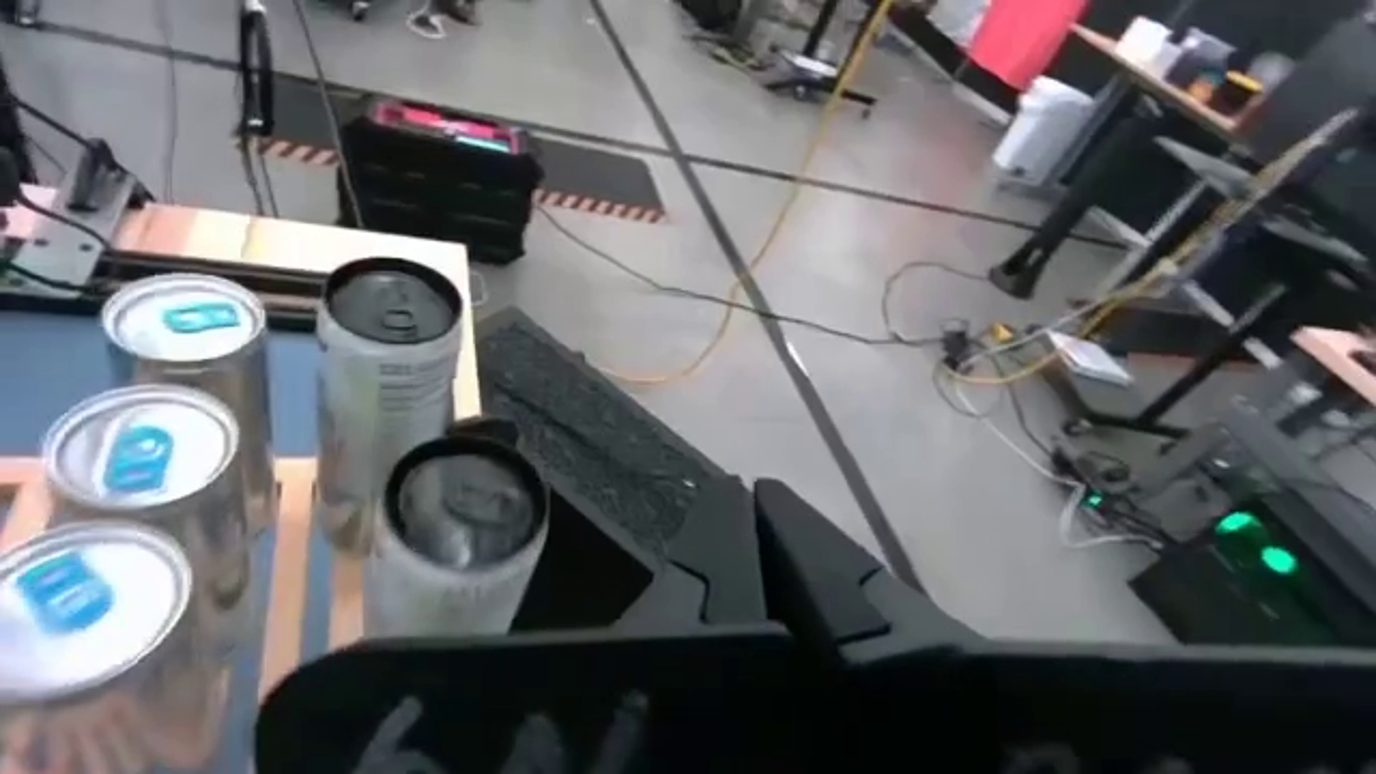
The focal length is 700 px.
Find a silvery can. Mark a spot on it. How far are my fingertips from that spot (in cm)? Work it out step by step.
Where the fingertips would meet: at (762, 508), depth ≈ 10.9 cm
Silvery can: at (390, 330), depth ≈ 27.2 cm
Forward = object depth - fingertip depth = 27.2 - 10.9 = 16.3 cm
Right of the fingertips ≈ -13.1 cm
Down from the fingertips ≈ -4.2 cm
Straight-line distance = √(forward² + right² + down²) = √(16.3² + (-13.1)² + (-4.2)²) = 21.3 cm
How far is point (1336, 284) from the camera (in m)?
2.254
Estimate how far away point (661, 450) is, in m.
1.068
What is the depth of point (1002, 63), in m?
4.743
